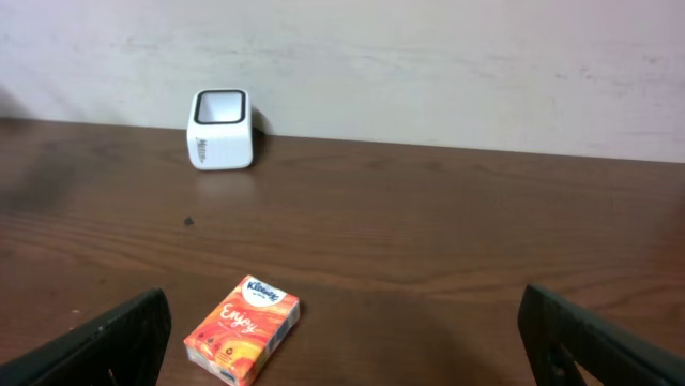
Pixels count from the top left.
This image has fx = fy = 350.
1. Before approaching the box seen at column 231, row 343, how far must I move horizontally and vertically to be lined up? [centimeters]
That's 7.6 cm left and 12.6 cm down.
2. Tell me the along-axis distance from the gripper's tips to the box seen at column 231, row 343. [centimeters]
Around 10.4 cm forward.
